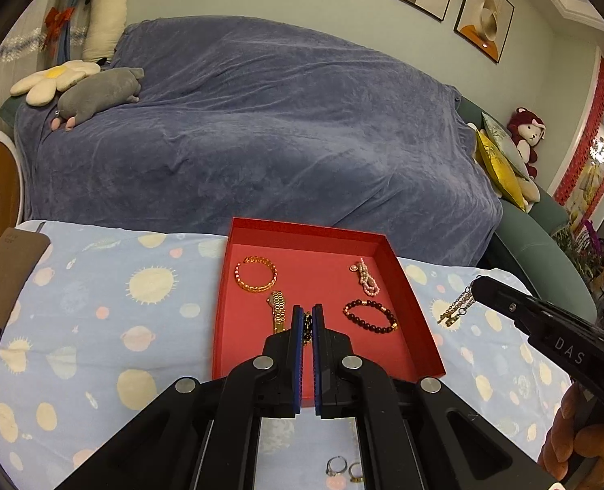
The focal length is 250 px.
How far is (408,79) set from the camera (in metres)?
1.110

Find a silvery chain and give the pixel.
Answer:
(457, 306)

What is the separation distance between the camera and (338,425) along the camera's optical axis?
0.207 meters

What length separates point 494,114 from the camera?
1.363m

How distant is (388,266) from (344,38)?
1.394 meters

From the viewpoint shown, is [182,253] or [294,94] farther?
[294,94]

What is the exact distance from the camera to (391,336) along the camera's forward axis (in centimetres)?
30.4

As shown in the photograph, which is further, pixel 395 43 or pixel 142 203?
pixel 395 43

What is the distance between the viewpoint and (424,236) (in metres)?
0.906

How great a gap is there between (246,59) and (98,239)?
997 millimetres

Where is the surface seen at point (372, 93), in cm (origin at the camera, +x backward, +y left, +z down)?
(-103.7, -33.6, -74.7)

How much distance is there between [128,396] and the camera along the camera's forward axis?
0.559 ft

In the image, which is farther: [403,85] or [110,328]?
[403,85]

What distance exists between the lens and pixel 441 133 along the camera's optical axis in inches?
44.09

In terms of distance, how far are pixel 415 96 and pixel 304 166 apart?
0.943 metres

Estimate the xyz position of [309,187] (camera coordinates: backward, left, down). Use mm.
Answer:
(-768, -22, -178)

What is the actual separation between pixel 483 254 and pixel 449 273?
84.6 cm

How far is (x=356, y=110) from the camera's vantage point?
1.018 meters
